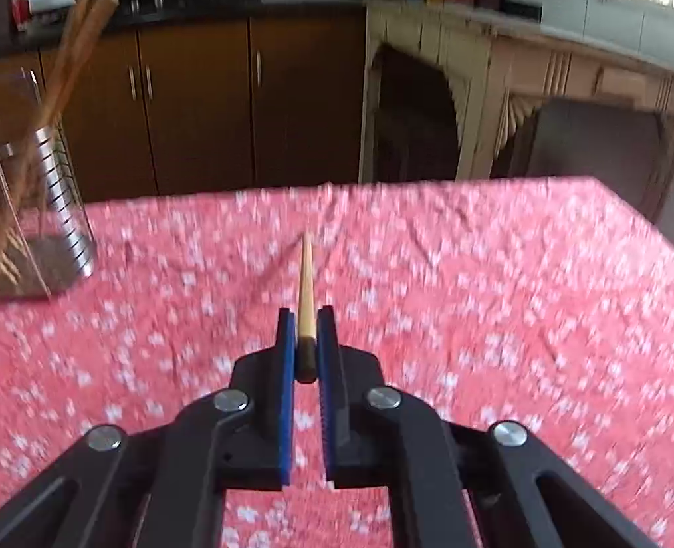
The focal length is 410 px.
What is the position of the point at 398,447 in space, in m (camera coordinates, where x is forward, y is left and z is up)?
(0.071, -0.012, -0.033)

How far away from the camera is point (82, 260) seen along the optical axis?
27.6cm

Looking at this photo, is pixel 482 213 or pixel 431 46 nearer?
pixel 482 213

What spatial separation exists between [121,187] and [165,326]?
1313 millimetres

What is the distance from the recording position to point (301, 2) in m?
1.14

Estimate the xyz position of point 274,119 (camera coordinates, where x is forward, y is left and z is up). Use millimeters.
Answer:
(1323, 213, 529)

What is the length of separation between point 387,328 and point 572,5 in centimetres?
152.4

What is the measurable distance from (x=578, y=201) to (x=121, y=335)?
0.52 meters

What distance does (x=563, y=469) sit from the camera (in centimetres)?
6.2

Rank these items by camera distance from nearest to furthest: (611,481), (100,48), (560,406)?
1. (611,481)
2. (560,406)
3. (100,48)

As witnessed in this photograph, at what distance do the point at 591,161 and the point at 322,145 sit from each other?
3.302 ft

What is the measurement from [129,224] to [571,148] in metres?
1.52

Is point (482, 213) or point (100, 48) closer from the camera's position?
point (482, 213)

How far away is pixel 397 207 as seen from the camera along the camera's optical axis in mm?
407

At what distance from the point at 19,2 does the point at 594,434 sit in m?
2.16

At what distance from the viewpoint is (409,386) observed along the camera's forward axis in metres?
0.24

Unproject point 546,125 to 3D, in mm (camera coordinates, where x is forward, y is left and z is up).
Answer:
(1414, -859, 566)

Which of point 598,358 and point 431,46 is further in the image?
point 431,46

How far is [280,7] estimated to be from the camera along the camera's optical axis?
1077mm

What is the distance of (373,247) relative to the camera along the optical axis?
13.78 inches

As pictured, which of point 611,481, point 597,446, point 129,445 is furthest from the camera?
point 597,446

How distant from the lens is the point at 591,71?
61.7 cm

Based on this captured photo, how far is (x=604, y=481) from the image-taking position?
7.10 inches
